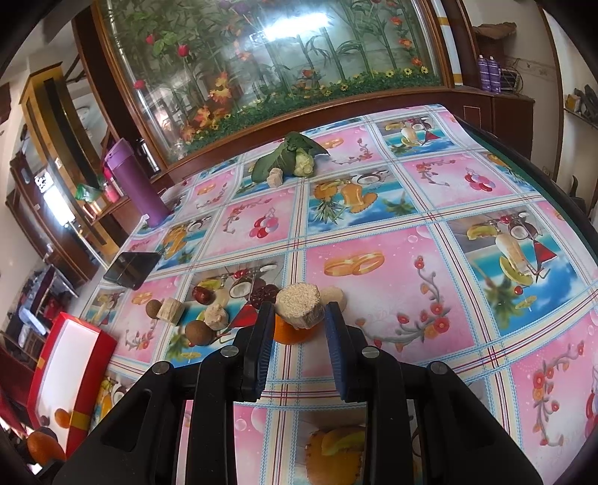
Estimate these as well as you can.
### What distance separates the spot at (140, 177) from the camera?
The camera is 41.0cm from the spot at (140, 177).

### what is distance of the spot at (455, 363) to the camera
10.8cm.

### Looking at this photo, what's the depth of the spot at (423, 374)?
Estimated at 6.9cm.

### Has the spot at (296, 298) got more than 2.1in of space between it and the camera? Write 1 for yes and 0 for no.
1

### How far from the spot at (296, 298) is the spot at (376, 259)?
Just about 10.4cm.

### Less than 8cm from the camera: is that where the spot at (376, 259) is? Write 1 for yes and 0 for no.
0

